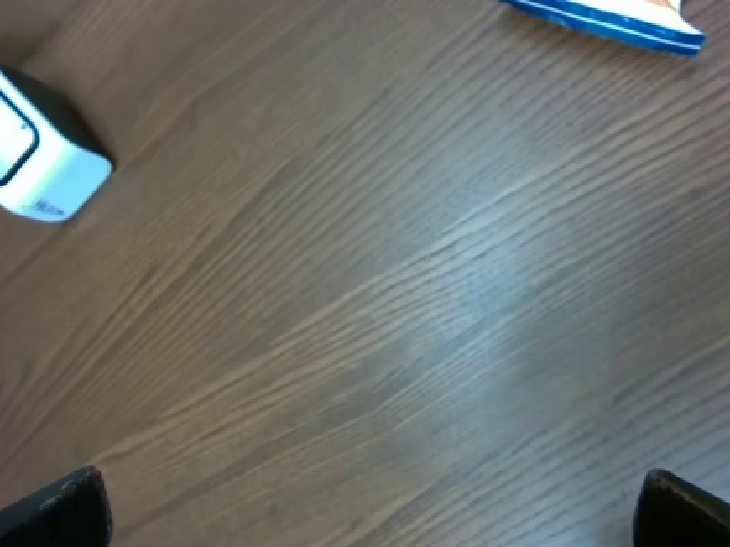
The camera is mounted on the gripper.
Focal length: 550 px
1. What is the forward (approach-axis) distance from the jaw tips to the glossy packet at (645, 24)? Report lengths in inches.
11.6 inches
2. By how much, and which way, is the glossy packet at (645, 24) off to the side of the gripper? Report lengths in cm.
16.5 centimetres right
